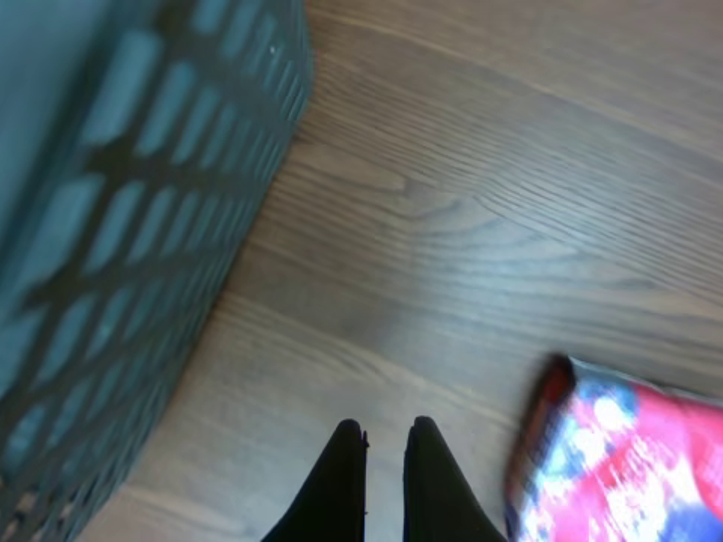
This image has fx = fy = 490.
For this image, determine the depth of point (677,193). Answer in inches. approximately 12.7 in
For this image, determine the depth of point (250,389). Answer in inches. approximately 14.2 in
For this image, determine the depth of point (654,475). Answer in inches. approximately 11.1 in
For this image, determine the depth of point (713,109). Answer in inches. approximately 12.4 in
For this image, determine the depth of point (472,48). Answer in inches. approximately 12.9 in
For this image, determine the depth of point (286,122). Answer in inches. approximately 11.9 in
